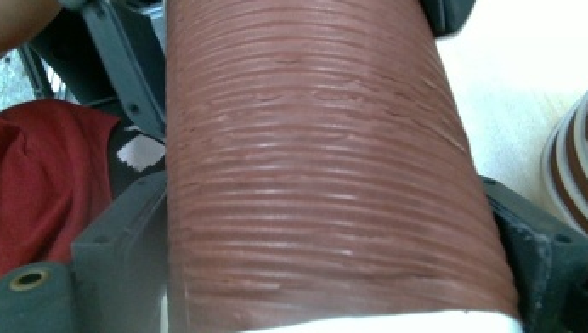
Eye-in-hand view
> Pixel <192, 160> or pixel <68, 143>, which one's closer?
The closer one is pixel <192, 160>.
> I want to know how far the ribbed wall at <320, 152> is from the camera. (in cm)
I'd estimate 5.6 cm.
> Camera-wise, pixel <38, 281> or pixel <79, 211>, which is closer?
Pixel <38, 281> is nearer the lens.
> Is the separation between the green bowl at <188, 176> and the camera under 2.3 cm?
I don't see the green bowl anywhere in the frame.
